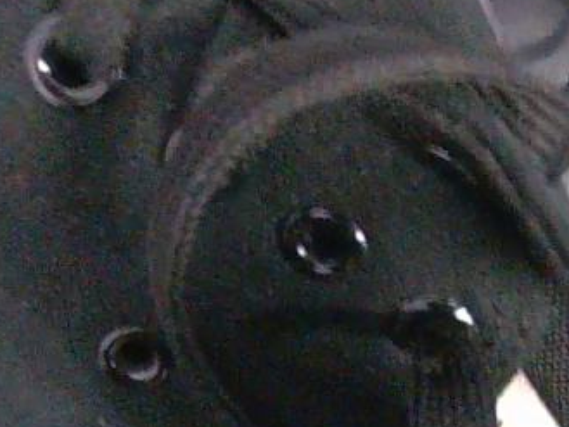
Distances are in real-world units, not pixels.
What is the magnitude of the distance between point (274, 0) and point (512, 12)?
78mm

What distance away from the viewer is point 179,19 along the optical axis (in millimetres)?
72

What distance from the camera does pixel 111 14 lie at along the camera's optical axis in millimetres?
69

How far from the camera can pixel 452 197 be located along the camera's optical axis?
0.294 feet

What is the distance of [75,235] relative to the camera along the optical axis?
76 millimetres

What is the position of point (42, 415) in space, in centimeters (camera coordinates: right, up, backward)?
(-4.1, -3.4, -11.2)

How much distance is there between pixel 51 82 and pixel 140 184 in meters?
0.014

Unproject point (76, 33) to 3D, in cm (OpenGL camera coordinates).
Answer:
(-2.1, 1.8, -6.9)

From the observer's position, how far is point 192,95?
0.073 m

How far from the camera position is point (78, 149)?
0.242 ft

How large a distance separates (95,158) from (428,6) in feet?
0.151

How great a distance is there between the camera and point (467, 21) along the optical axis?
9.4 centimetres

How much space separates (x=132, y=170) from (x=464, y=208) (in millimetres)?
44

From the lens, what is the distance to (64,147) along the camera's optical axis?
7.4cm

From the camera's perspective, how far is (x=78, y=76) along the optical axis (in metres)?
0.072

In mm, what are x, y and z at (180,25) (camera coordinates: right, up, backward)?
(-11, 20, -72)
